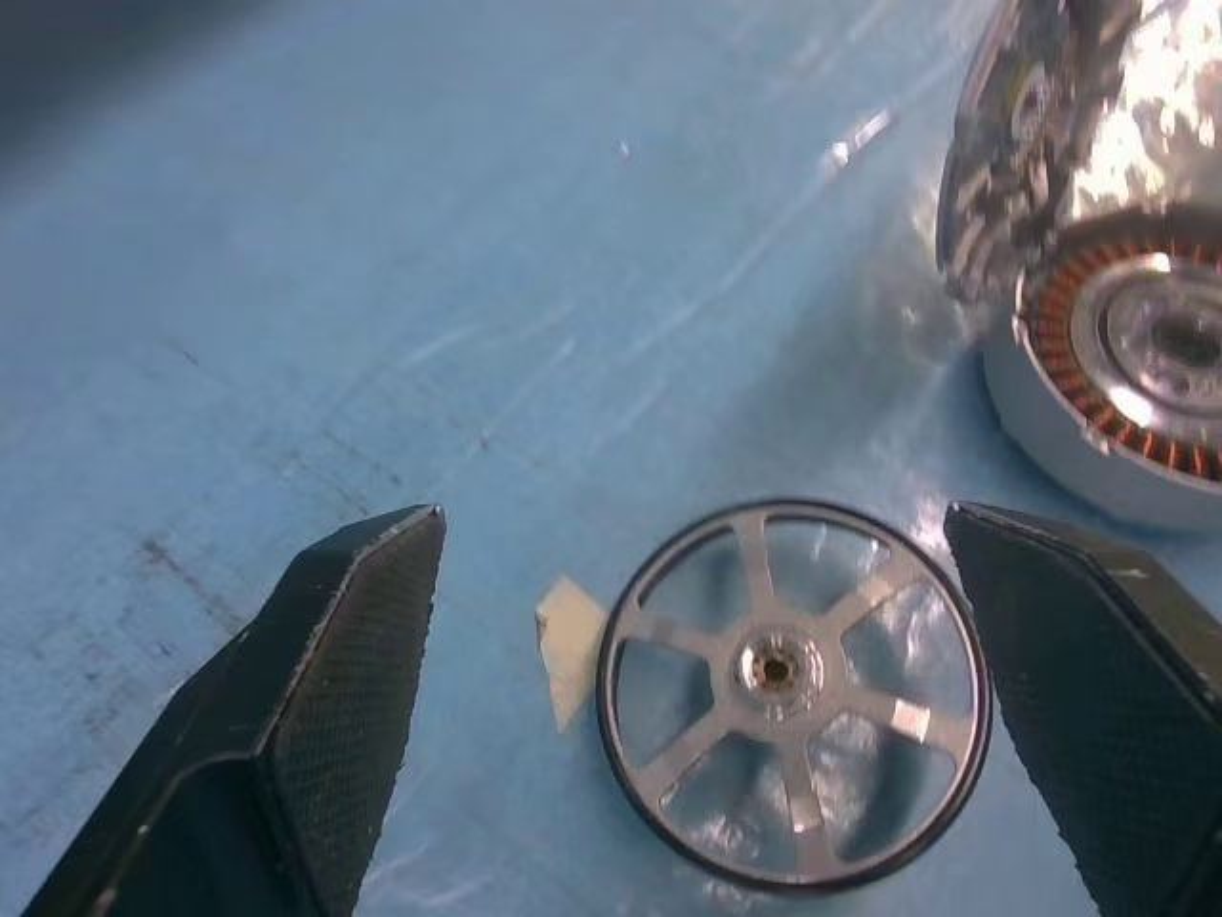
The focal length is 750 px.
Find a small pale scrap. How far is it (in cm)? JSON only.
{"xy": [569, 619], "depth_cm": 19.0}
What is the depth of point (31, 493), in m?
0.22
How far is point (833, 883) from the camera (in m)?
0.15
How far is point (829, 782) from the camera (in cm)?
16.9
